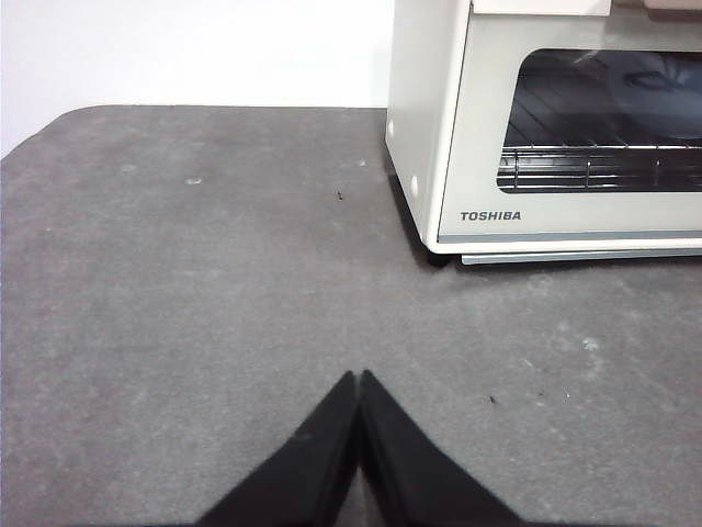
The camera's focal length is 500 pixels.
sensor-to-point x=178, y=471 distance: 234 millimetres
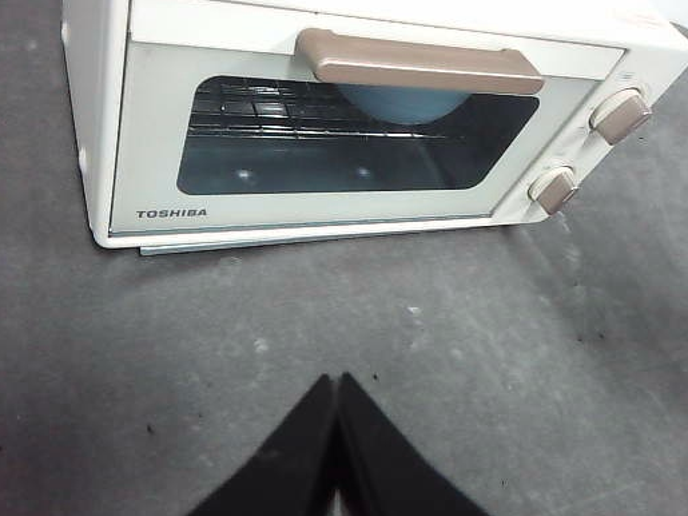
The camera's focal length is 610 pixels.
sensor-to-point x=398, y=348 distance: 433 millimetres
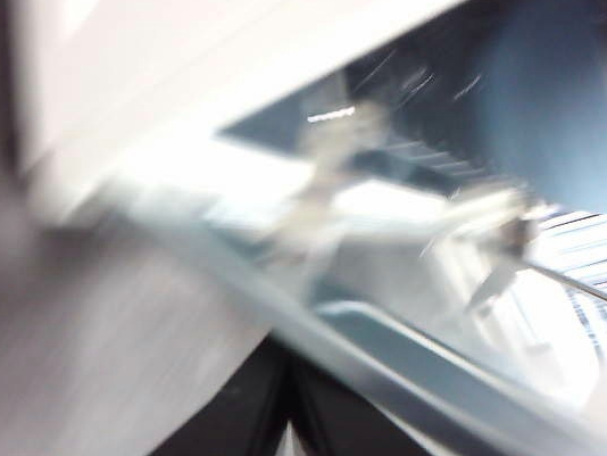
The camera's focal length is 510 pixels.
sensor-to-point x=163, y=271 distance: 215 millimetres
